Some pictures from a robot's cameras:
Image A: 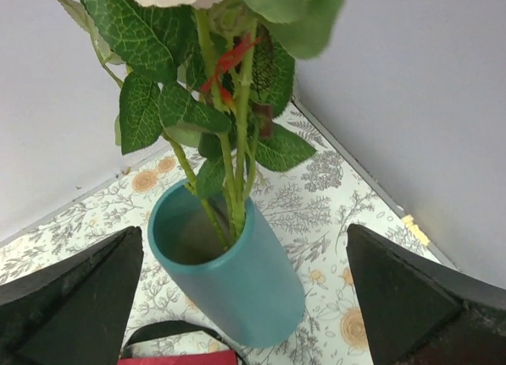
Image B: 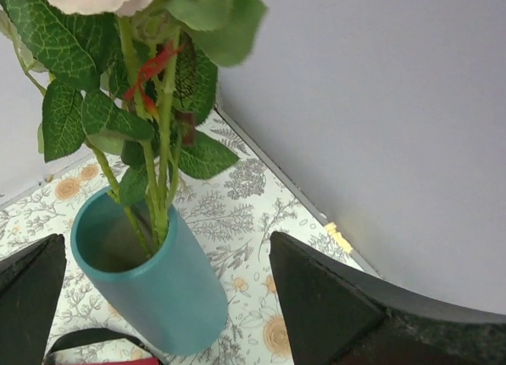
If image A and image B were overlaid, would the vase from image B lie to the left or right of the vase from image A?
left

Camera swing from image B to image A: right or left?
left

